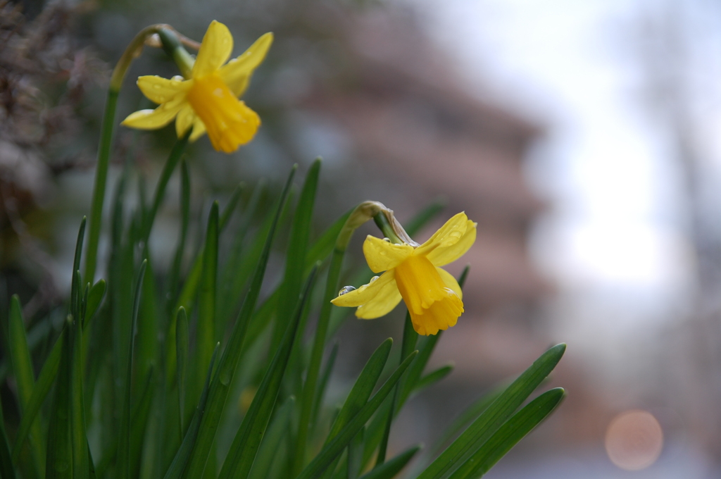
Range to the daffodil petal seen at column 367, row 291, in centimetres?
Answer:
23.3 cm.
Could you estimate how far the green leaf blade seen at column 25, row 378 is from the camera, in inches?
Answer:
10.7 in.
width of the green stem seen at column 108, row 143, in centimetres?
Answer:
0.5 cm.
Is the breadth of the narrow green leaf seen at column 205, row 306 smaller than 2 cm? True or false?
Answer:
True.
